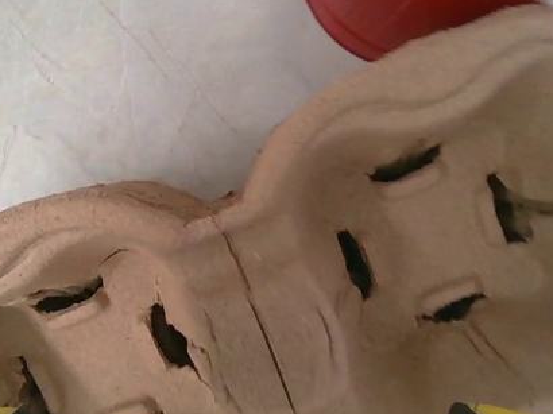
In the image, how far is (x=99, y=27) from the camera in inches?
8.19

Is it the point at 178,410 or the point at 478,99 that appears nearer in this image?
the point at 478,99

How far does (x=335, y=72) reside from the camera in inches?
8.56

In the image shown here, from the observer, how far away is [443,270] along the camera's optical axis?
0.16m

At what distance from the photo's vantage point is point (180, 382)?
160 mm

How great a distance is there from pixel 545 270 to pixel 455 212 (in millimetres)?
28

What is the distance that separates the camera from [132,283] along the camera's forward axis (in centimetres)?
15.5

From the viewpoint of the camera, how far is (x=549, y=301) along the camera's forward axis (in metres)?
0.15

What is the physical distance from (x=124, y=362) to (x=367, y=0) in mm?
134

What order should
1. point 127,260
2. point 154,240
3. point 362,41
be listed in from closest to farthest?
point 154,240 → point 127,260 → point 362,41

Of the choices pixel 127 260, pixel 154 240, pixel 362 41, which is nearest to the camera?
pixel 154 240

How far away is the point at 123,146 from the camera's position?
0.21 metres

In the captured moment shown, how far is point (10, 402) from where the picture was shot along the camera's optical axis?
0.494 ft

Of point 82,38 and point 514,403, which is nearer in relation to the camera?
point 514,403

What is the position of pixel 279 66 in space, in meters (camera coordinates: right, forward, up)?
(0.001, 0.215, 0.056)

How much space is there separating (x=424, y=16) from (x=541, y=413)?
108 mm

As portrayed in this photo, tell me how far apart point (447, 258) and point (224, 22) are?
124mm

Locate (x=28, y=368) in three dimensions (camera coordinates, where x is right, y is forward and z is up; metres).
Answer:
(-0.076, 0.155, -0.050)

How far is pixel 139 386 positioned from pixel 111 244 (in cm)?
6.3

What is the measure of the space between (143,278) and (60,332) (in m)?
0.03

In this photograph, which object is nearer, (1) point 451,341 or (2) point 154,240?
(2) point 154,240

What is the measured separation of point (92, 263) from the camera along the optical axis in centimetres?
14.1

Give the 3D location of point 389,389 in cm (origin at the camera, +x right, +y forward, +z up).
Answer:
(3.1, 14.6, -5.0)
